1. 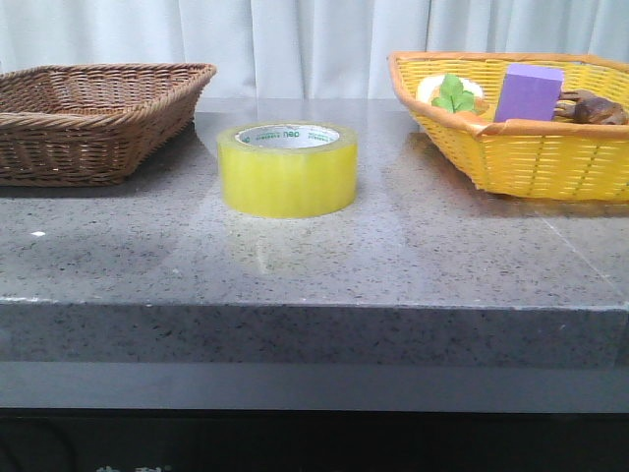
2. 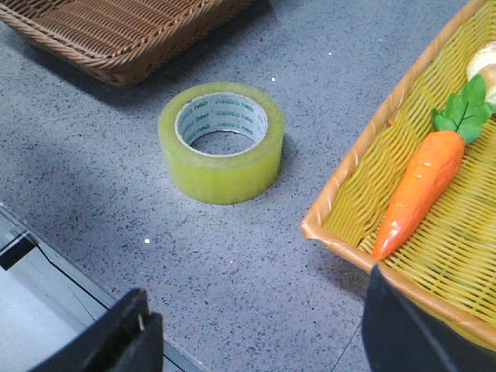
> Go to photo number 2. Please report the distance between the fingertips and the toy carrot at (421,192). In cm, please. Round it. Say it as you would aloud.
Twenty-seven centimetres
